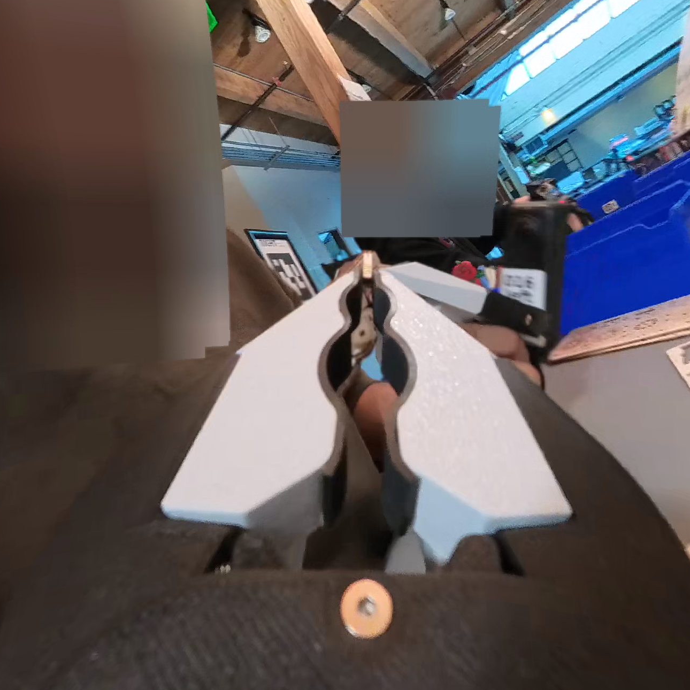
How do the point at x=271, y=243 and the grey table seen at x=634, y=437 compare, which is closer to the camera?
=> the grey table seen at x=634, y=437
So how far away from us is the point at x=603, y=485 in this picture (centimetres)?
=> ~6.8 centimetres
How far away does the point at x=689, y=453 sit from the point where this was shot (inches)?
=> ~10.2 inches
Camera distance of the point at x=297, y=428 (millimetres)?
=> ~80 millimetres
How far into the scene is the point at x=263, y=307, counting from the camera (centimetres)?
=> ~38.4 centimetres
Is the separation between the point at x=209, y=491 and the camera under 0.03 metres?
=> no
